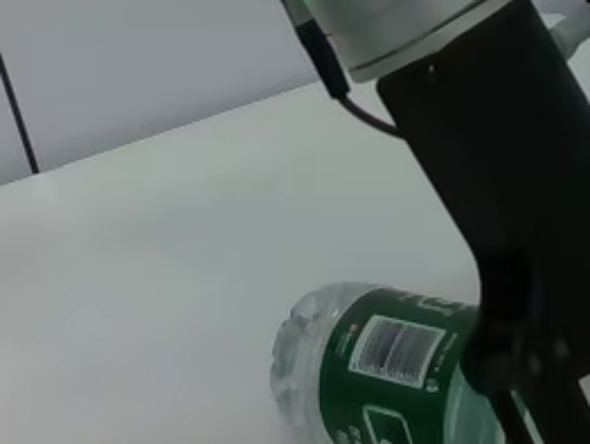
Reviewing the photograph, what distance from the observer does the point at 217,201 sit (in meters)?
0.745

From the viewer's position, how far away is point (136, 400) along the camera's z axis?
564 mm

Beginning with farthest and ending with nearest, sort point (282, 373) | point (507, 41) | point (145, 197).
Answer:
point (145, 197) → point (282, 373) → point (507, 41)

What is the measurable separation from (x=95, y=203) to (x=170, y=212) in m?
0.061

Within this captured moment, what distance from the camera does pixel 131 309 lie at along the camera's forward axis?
2.111 feet

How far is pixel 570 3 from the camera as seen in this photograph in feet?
3.083

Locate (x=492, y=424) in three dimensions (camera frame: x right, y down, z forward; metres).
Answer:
(0.060, 0.061, 0.416)

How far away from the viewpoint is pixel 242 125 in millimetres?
851

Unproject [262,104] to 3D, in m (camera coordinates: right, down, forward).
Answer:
(-0.021, -0.076, 0.881)

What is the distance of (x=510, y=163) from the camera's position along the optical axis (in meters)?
0.342

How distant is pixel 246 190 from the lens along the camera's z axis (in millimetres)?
749

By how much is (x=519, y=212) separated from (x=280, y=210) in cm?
37.4

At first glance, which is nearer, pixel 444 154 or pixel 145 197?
pixel 444 154

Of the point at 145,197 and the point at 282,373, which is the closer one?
the point at 282,373

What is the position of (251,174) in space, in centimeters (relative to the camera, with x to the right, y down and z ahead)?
(-2.5, -2.7, 77.0)

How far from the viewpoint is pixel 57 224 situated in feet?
2.511

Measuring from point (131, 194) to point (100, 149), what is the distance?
0.341 ft

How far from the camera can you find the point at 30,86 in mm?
846

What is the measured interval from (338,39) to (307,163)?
418 mm

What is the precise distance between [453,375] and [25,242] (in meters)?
0.380

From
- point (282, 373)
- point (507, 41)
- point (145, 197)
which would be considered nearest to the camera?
point (507, 41)

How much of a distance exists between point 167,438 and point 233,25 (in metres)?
0.398

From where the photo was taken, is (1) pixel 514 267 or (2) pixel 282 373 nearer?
(1) pixel 514 267
